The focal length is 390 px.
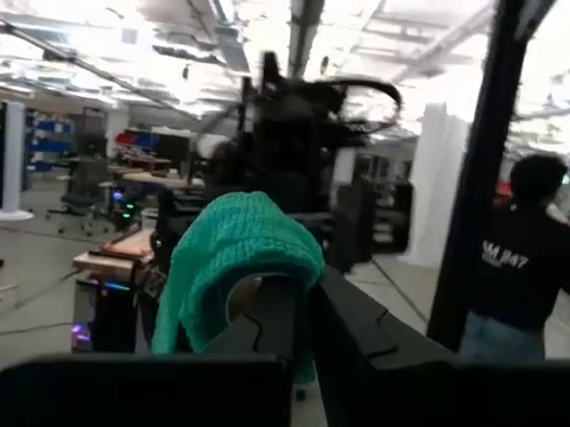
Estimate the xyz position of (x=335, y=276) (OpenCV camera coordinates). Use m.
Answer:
(0.012, 0.016, 0.096)

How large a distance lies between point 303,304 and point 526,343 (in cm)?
189.1

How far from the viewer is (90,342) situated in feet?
7.267

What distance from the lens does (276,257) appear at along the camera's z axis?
0.093 metres

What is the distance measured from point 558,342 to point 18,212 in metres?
4.848

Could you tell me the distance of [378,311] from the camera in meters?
0.076

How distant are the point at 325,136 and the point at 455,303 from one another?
311mm

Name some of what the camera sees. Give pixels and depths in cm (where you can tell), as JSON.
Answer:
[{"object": "person", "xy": [530, 262]}, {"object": "bandage", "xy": [228, 244], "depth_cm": 9.9}]

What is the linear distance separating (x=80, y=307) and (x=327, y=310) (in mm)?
2505

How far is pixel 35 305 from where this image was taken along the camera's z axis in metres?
2.818

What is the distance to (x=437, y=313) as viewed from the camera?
485mm

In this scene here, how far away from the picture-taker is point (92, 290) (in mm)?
2148

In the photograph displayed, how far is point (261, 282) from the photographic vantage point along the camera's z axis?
92mm

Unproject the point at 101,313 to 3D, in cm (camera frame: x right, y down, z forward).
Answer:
(-106.0, 58.0, 215.7)

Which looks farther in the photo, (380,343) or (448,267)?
(448,267)

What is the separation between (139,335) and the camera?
2.106m

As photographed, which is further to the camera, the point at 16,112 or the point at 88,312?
the point at 16,112

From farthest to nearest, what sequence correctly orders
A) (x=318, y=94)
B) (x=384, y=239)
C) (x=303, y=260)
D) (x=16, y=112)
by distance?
1. (x=16, y=112)
2. (x=318, y=94)
3. (x=384, y=239)
4. (x=303, y=260)
